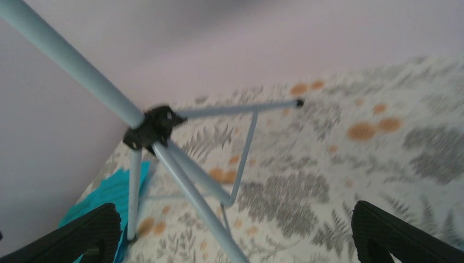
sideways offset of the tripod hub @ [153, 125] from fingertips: 8.5 cm to the left
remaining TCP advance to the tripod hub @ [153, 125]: 14.0 cm
